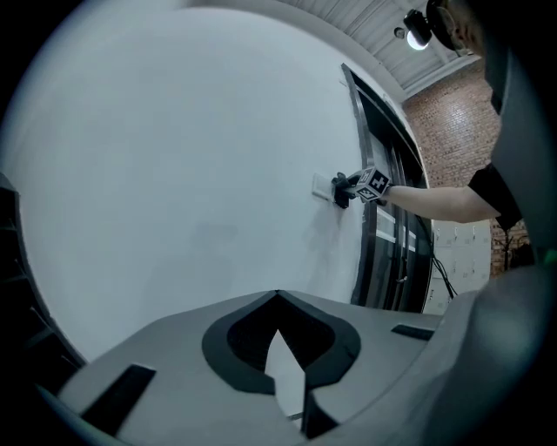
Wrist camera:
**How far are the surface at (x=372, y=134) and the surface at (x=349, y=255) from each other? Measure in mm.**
around 1466 millimetres

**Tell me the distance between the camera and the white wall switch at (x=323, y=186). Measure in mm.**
around 457 millimetres

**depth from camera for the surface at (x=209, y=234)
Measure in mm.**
around 309 millimetres

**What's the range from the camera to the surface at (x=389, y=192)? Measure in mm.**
around 299 millimetres

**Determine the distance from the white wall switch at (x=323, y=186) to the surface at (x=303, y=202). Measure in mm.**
around 110 millimetres

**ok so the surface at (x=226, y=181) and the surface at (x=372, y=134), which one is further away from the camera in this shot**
the surface at (x=372, y=134)

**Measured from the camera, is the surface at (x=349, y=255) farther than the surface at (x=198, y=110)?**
yes

